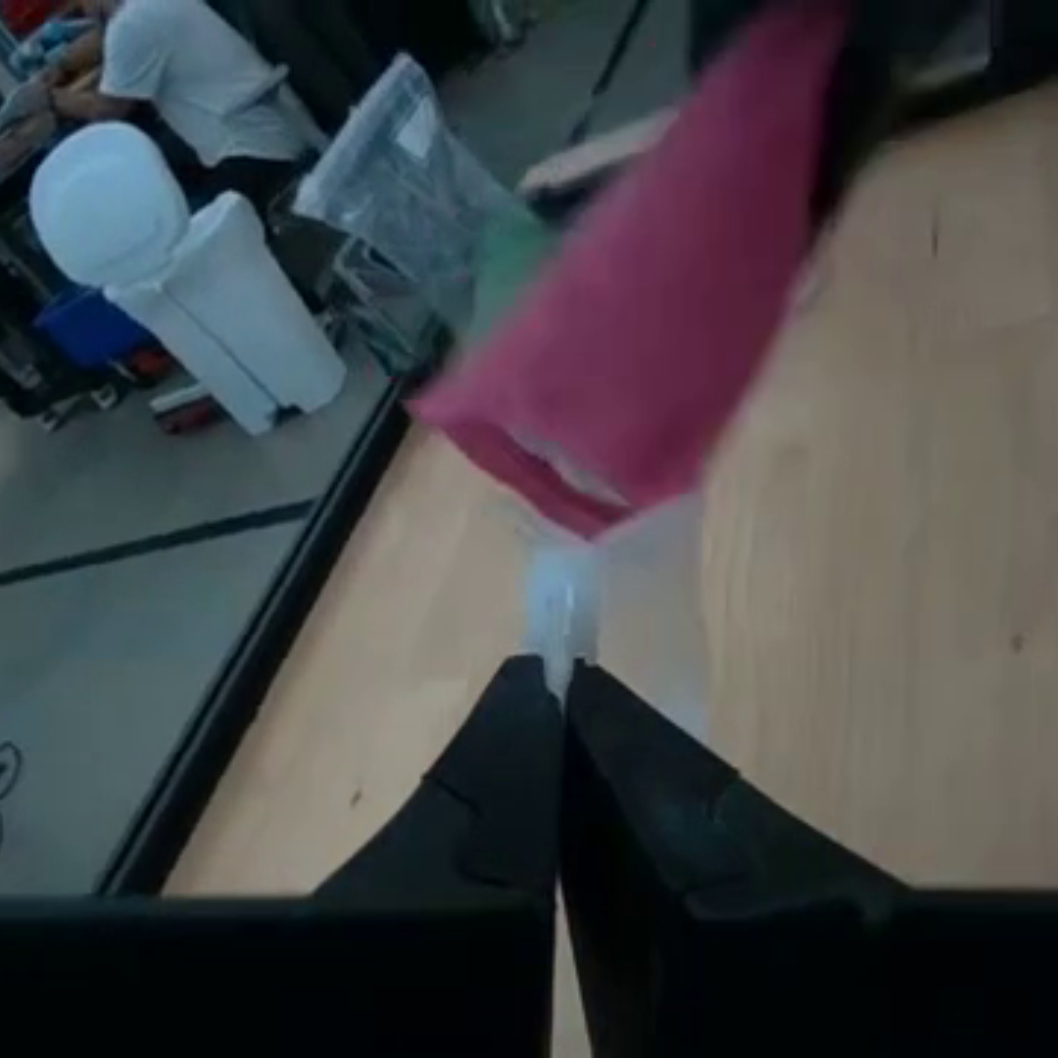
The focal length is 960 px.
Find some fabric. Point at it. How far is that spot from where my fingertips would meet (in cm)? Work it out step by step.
Where the fingertips would meet: pixel (562, 703), depth ≈ 11.0 cm
Fabric: pixel (589, 409), depth ≈ 15.5 cm
Forward = object depth - fingertip depth = 15.5 - 11.0 = 4.5 cm
Right of the fingertips ≈ 0.9 cm
Down from the fingertips ≈ -4.0 cm
Straight-line distance = sqrt(forward^2 + right^2 + down^2) = sqrt(4.5^2 + 0.9^2 + (-4.0)^2) = 6.1 cm
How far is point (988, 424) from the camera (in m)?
0.344
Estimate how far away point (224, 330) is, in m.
2.521
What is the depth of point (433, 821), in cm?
6.7
